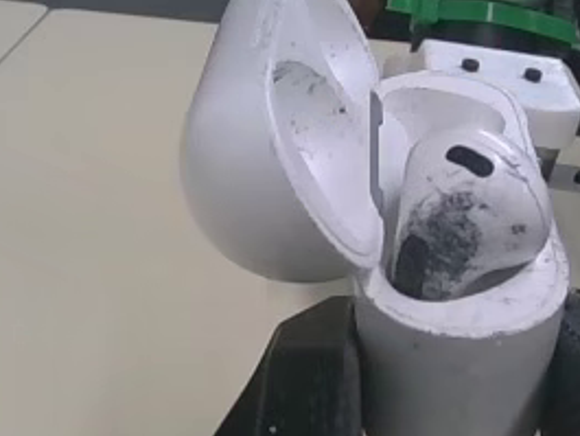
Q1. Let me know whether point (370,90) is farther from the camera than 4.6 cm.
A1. yes

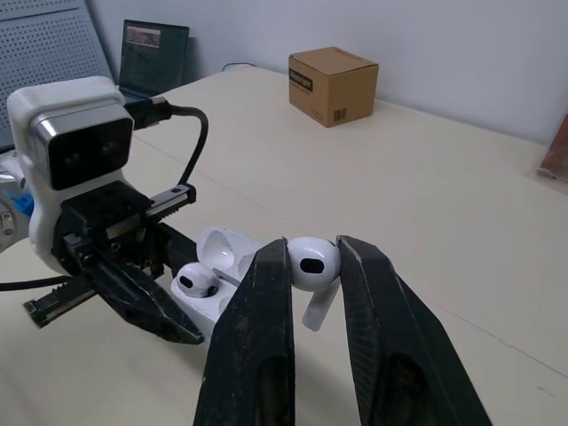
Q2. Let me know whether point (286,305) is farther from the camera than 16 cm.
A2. no

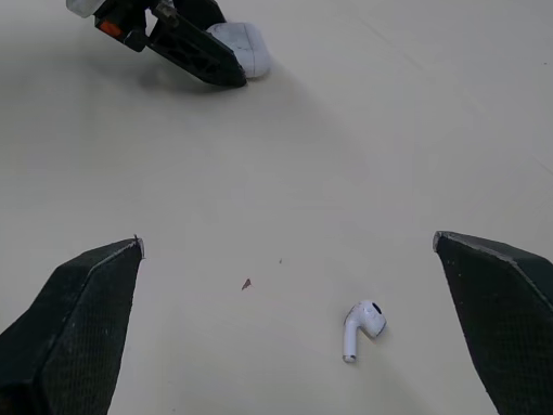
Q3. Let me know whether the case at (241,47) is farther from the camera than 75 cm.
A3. no

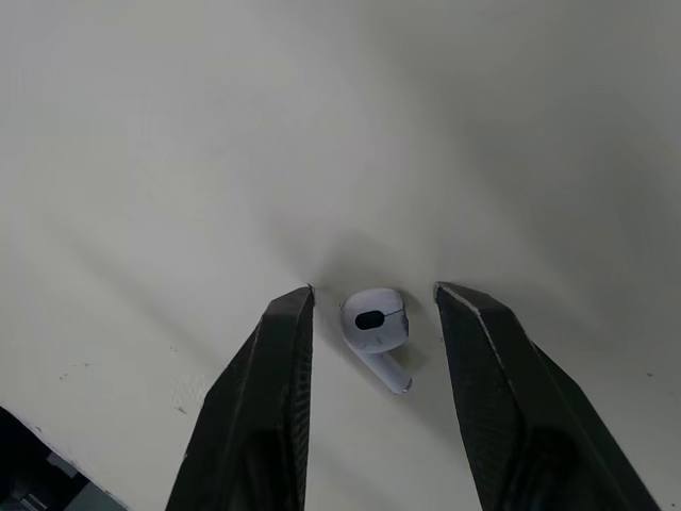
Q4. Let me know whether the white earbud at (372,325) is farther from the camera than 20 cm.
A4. no

